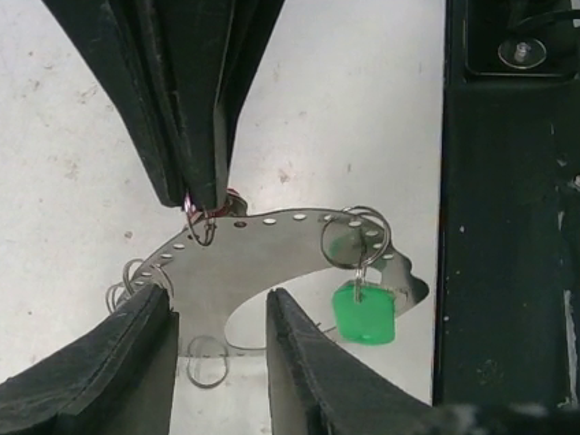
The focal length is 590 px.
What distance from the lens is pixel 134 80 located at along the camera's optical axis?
0.452 feet

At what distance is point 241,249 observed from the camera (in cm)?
18.1

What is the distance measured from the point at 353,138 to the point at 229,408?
0.194 meters

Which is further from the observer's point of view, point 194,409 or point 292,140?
point 292,140

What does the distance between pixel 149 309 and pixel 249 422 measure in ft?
0.691

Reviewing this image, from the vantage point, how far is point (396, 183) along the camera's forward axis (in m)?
0.381

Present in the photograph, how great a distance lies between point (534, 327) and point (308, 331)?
0.251 meters

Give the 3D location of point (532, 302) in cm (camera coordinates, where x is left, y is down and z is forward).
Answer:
(-13.0, 4.6, 33.1)

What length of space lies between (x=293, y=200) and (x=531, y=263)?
0.471ft

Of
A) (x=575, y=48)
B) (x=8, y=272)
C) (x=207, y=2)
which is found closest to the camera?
(x=207, y=2)

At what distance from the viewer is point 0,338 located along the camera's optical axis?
35.2 centimetres

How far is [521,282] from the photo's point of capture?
33.8cm

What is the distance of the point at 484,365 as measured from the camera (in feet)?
1.037

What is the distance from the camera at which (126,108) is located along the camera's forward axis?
0.146 meters

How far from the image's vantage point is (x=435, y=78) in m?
0.425

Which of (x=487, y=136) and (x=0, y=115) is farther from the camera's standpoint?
(x=0, y=115)

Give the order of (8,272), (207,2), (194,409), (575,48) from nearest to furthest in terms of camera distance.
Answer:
(207,2) → (194,409) → (8,272) → (575,48)

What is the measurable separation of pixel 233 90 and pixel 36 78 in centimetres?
38.1

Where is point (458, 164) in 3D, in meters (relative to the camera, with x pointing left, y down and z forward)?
(-0.105, -0.033, 0.384)

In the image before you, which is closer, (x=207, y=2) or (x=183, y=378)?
(x=207, y=2)

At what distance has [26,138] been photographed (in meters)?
0.440

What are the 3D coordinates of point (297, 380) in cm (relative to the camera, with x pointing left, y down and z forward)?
(-0.1, 2.4, 8.7)

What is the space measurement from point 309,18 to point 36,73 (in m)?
0.229
